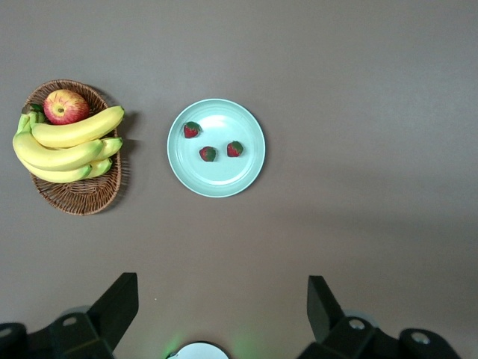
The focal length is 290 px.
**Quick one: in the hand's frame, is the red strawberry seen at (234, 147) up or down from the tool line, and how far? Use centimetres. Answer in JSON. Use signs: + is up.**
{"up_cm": 9.5}

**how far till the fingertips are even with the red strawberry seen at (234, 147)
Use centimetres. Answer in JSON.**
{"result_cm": 41.4}

